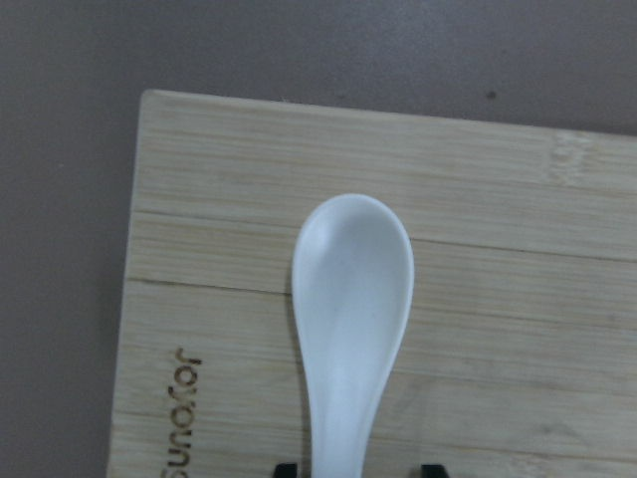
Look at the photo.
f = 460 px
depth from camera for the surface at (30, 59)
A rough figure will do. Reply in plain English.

Roughly 167 mm.

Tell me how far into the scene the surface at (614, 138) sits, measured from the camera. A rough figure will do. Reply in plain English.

Its depth is about 153 mm.

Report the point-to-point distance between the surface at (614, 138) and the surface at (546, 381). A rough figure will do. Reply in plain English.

Around 84 mm, point to point.

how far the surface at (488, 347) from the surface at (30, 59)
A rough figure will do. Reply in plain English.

roughly 191 mm

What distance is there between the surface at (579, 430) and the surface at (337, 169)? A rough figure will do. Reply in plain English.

About 119 mm apart.

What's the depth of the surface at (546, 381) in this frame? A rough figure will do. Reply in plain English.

That's 153 mm.

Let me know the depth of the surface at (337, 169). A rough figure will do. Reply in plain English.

Approximately 152 mm.

